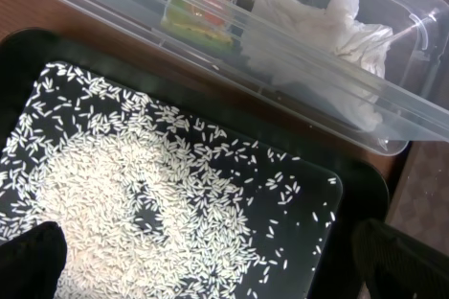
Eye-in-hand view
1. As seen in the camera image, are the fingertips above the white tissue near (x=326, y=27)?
No.
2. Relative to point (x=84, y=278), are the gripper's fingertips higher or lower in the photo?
The gripper's fingertips are higher in the photo.
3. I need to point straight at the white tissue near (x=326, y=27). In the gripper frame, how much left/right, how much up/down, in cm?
It's 8.3 cm right and 4.0 cm up in the gripper's frame.
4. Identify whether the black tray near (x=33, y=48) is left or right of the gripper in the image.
Left, no doubt.
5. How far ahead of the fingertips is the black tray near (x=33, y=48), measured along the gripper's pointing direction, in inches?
Roughly 5.6 in.
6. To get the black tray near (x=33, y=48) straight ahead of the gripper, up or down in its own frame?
In the gripper's frame, pointing straight at the black tray near (x=33, y=48) requires the gripper to move up.
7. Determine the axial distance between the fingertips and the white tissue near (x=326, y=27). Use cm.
Close to 15.1 cm.
